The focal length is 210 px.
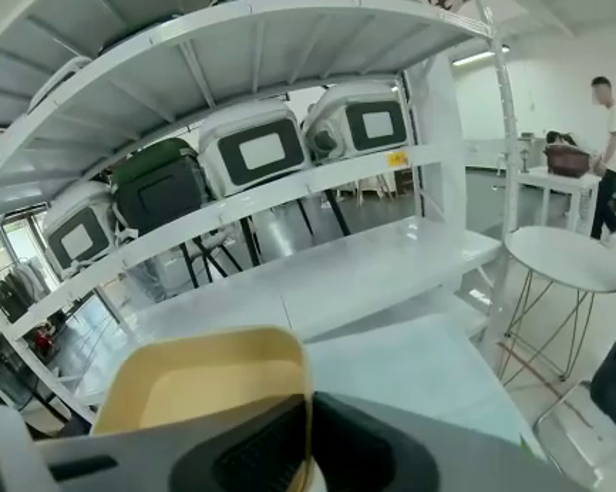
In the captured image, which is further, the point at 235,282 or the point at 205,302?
the point at 235,282

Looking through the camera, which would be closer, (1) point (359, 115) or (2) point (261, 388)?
(2) point (261, 388)

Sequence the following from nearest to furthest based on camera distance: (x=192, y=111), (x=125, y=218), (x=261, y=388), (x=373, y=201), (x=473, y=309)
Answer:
1. (x=261, y=388)
2. (x=125, y=218)
3. (x=192, y=111)
4. (x=473, y=309)
5. (x=373, y=201)

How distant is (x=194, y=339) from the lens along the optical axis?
133mm

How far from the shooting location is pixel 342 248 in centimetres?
105.8

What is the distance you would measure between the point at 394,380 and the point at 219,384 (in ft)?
1.170

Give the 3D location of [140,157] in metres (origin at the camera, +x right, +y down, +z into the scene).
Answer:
(-0.490, -0.283, 0.538)

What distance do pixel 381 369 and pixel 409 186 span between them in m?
3.500

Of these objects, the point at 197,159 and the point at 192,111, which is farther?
the point at 192,111

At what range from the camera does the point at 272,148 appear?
0.616 metres

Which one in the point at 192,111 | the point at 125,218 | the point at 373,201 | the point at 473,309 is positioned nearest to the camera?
the point at 125,218

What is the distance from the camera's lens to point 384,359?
397 millimetres

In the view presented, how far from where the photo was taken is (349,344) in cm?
45.9

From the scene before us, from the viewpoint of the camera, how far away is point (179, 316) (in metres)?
0.818

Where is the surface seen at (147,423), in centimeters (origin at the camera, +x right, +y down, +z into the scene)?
(-12.8, 13.1, 10.7)

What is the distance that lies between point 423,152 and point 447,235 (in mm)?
570

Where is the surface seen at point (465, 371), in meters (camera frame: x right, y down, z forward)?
(0.307, 0.228, 0.310)

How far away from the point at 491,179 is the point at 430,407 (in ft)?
15.067

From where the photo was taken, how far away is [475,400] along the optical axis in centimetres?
25.4

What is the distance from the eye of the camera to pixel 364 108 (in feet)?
2.045

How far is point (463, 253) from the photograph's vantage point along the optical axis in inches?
29.23

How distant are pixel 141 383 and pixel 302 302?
59.7cm

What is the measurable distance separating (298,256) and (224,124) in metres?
0.689
